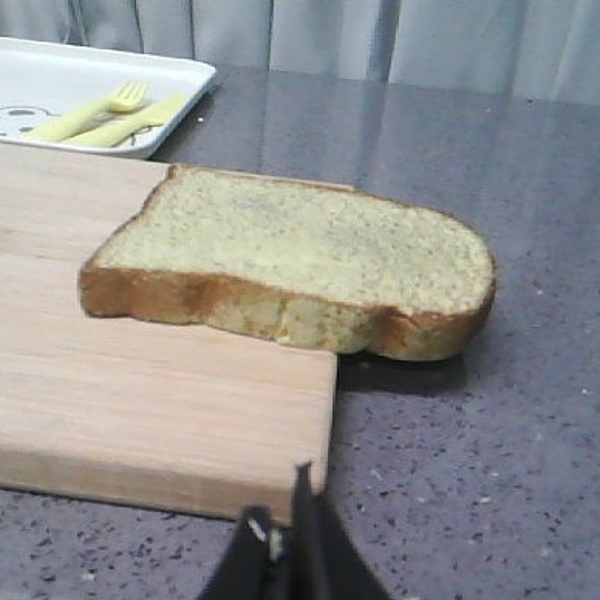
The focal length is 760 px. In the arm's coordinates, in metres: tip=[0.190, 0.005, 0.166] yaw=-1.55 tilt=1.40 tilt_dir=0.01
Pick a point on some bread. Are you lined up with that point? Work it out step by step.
Bread: at (297, 263)
Spot straight below the gripper: below the picture
Offset right in the picture ≈ 0.007 m
Offset up in the picture ≈ 0.171 m
Picture right, in the arm's axes = (cos(yaw), sin(yaw)) = (cos(-1.55), sin(-1.55)) = (0.021, -1.000)
Picture up, in the arm's axes = (-sin(yaw), cos(yaw)) = (1.000, 0.021)
Move = offset right * picture right + offset up * picture up = 0.007 * (0.021, -1.000) + 0.171 * (1.000, 0.021) = (0.171, -0.003) m
Target = tip + move = (0.190, 0.005) + (0.171, -0.003) = (0.361, 0.002) m
Length of the move = sqrt(0.171^2 + (-0.003)^2) = 0.171 m
Lined up (within 0.02 m)? 0.171 >= 0.02, so no
